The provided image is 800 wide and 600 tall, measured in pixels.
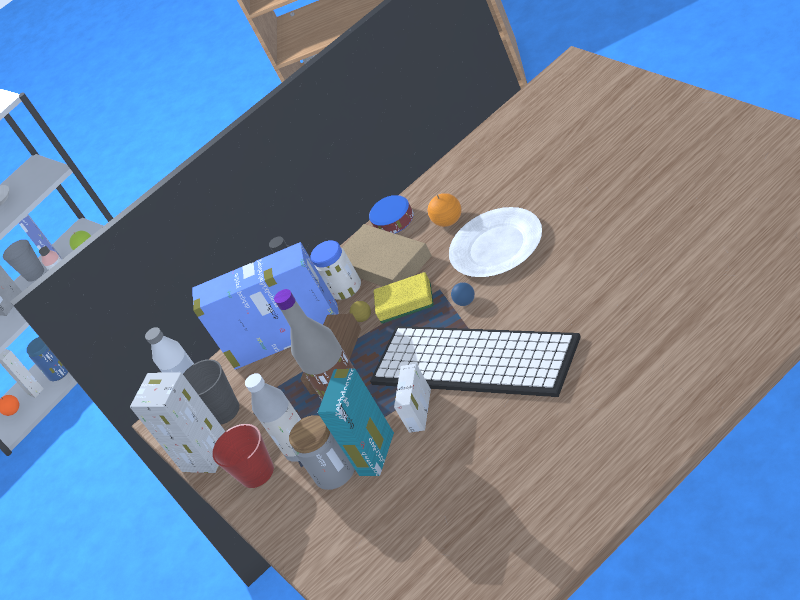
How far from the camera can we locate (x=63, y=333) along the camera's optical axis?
2607 millimetres

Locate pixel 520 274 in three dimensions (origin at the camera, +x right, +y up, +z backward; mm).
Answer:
(218, 46, -2334)

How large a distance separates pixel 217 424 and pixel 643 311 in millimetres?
770

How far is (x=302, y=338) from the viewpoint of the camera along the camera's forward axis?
2.088 m

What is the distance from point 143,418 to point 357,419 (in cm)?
39.5

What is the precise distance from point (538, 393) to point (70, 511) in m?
1.954

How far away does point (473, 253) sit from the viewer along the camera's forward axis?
241.6 centimetres

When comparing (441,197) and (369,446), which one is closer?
(369,446)

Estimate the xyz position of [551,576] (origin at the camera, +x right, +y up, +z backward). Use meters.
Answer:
(0.219, -0.401, -1.865)

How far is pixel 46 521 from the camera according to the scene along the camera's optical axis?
11.906 feet

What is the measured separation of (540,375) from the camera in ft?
6.955

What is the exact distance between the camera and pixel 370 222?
2608 mm

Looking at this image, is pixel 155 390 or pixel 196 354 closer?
pixel 155 390

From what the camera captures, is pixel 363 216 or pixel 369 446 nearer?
pixel 369 446

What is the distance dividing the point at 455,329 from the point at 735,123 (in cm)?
66.2

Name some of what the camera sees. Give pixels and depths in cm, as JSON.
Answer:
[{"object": "jar", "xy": [336, 269], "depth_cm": 241.4}, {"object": "cup", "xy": [213, 389], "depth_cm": 228.8}]

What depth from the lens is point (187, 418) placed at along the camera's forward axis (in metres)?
2.209

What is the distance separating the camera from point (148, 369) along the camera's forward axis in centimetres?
276.4
